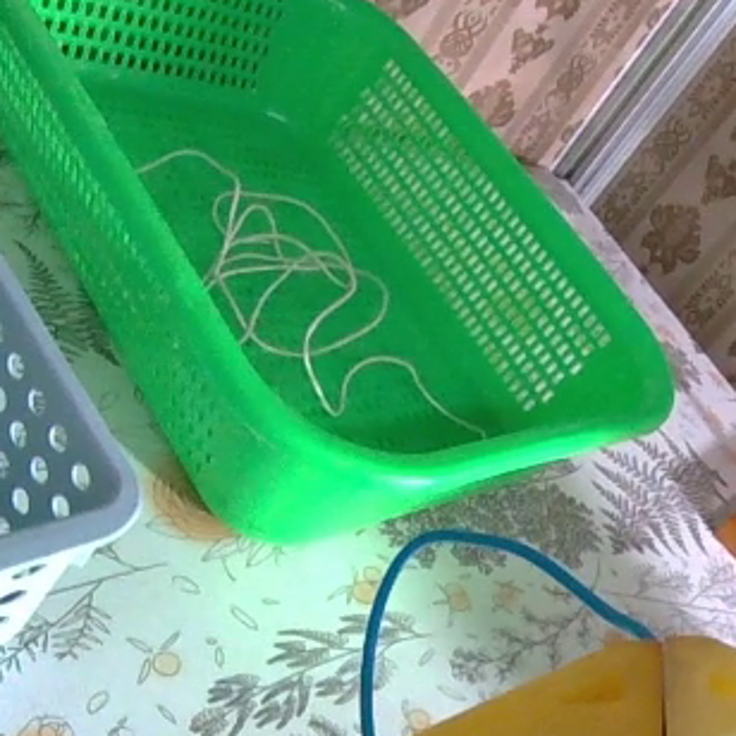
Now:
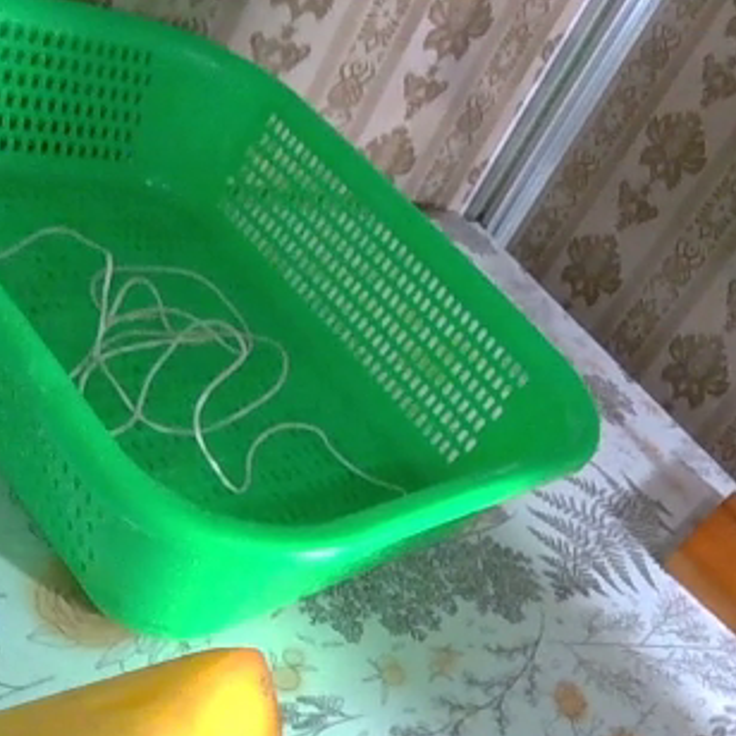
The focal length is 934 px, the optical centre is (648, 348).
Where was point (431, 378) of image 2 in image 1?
[516, 328]
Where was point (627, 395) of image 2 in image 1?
[694, 364]
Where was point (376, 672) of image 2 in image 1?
[444, 597]
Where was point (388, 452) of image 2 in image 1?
[469, 394]
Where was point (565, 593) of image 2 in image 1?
[621, 547]
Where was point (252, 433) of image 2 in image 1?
[349, 362]
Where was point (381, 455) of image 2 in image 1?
[463, 396]
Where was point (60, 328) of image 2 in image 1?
[185, 244]
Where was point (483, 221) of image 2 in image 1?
[572, 179]
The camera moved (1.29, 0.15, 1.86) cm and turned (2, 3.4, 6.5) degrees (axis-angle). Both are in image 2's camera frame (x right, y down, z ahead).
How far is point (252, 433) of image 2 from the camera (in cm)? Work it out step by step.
In image 1: (349, 362)
Lens distortion: small
Without the rotation = (349, 362) rotated by (-2, -3.4, -6.5) degrees = (292, 433)
Disparity in x = 292 − 252 = 40 px
Pixels from centre = 292 − 648 = -356 px
Depth = (focal length × move right − pixels from centre × move ahead) / disparity = (934 × 1.29 − (-356) × 1.86) / 40 = (1204.86 − (-662.16)) / 40 = 1867.02 / 40 = 46.7 cm
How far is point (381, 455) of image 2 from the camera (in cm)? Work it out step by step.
In image 1: (463, 396)
Lens distortion: small
Without the rotation = (463, 396) rotated by (-2, -3.4, -6.5) degrees = (413, 454)
Disparity in x = 413 − 381 = 32 px
Pixels from centre = 413 − 648 = -235 px
Depth = (focal length × move right − pixels from centre × move ahead) / disparity = (934 × 1.29 − (-235) × 1.86) / 32 = (1204.86 − (-437.1)) / 32 = 1641.96 / 32 = 51.3 cm
